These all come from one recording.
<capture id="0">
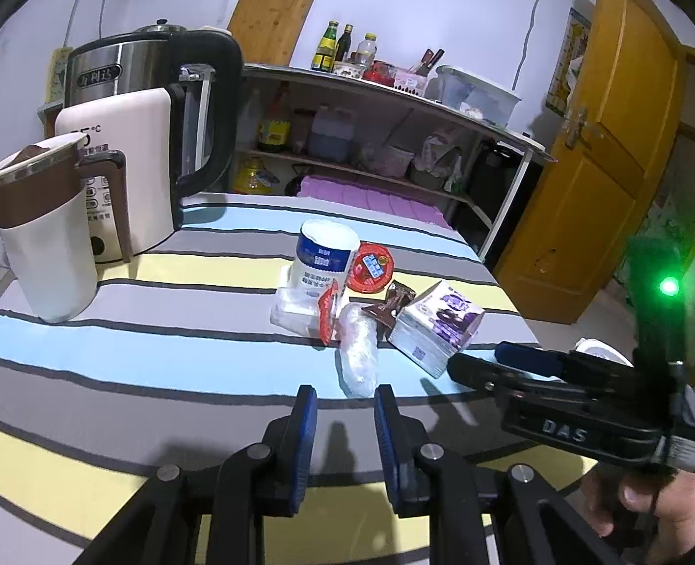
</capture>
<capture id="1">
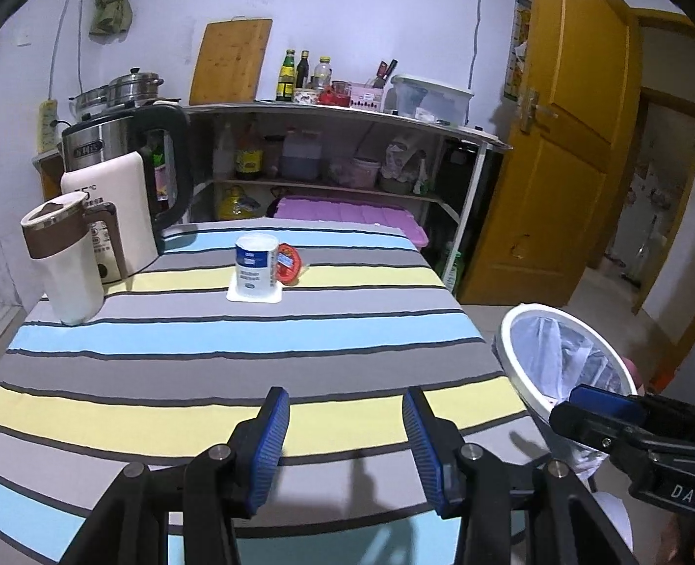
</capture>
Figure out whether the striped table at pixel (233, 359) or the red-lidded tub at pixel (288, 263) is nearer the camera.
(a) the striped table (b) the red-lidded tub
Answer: (a) the striped table
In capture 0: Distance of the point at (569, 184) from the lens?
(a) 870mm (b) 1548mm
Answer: (a) 870mm
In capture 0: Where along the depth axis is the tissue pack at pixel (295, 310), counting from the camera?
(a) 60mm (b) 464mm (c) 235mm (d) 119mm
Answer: (c) 235mm
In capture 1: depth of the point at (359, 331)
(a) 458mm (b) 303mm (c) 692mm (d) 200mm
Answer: (b) 303mm
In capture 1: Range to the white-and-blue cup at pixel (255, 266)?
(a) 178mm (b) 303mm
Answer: (b) 303mm
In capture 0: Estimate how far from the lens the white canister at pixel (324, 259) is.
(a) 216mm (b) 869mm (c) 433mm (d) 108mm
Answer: (a) 216mm
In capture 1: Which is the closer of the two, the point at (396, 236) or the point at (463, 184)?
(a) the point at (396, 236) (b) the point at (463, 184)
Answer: (a) the point at (396, 236)
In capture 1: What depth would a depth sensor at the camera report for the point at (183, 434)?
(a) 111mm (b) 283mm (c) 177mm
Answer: (c) 177mm
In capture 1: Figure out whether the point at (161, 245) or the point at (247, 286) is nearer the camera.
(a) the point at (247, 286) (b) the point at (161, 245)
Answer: (a) the point at (247, 286)
